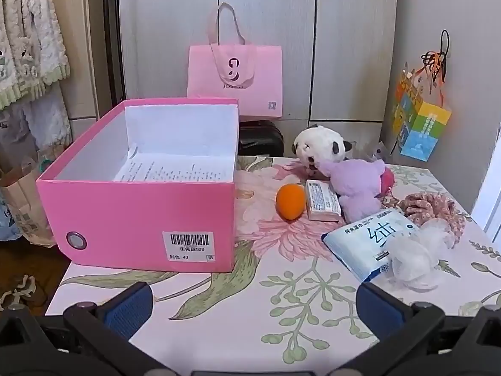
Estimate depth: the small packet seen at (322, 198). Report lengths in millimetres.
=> About 419 millimetres.
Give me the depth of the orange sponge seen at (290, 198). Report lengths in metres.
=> Roughly 0.401 metres.
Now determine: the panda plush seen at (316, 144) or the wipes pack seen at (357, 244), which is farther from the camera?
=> I think the panda plush.
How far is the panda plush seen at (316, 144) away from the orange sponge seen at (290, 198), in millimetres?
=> The distance is about 103 millimetres.
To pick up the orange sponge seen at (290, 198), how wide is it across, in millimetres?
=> Something like 38 millimetres.
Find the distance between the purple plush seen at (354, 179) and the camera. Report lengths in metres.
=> 0.414 metres, roughly.
